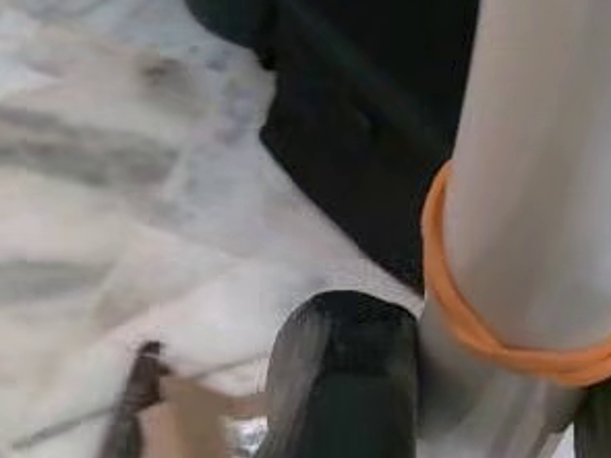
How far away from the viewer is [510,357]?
0.07 metres

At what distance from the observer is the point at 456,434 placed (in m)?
0.09

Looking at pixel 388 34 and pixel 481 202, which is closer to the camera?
pixel 481 202

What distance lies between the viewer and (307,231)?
3.412 feet

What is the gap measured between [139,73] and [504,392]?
113.0cm

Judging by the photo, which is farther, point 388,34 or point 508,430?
point 388,34

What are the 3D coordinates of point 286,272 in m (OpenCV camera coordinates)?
(-0.020, 0.052, 1.001)

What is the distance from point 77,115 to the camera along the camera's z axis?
43.53 inches

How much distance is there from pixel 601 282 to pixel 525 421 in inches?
1.03

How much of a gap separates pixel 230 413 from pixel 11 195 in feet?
1.22

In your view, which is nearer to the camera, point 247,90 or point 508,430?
point 508,430

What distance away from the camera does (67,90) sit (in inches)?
44.44

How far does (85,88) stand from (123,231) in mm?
232

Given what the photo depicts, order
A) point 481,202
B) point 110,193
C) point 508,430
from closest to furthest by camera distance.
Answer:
point 481,202
point 508,430
point 110,193

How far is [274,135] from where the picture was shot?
3.536 ft

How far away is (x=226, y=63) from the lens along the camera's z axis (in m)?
1.20

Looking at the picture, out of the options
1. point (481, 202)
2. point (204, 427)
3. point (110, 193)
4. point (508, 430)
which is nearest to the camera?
point (481, 202)

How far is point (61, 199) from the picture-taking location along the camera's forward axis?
3.354ft

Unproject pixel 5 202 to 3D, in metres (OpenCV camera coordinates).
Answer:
(-0.333, -0.027, 1.014)

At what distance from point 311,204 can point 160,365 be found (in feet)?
0.95

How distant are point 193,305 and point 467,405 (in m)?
0.89

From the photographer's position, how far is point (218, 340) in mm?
936

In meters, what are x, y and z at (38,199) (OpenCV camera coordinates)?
(-0.299, -0.030, 1.019)
